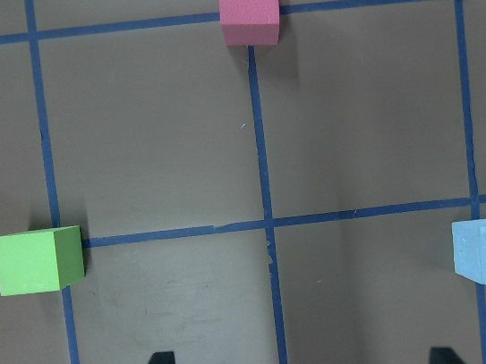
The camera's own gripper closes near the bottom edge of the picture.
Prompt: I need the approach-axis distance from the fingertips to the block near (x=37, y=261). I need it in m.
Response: 0.252 metres

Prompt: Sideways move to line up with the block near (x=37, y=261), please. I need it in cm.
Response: 24.5 centimetres to the left

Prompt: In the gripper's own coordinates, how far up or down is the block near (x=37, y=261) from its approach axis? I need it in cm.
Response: 2.3 centimetres down

